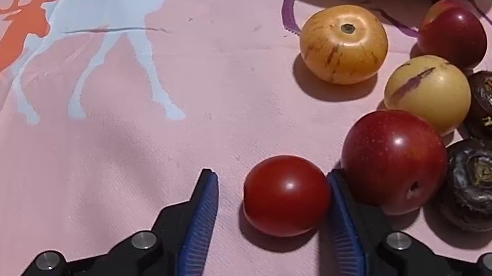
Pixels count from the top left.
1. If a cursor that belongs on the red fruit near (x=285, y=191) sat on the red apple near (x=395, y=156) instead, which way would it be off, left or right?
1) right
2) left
1) right
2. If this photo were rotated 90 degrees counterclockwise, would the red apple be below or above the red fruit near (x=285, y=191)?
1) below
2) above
2) above
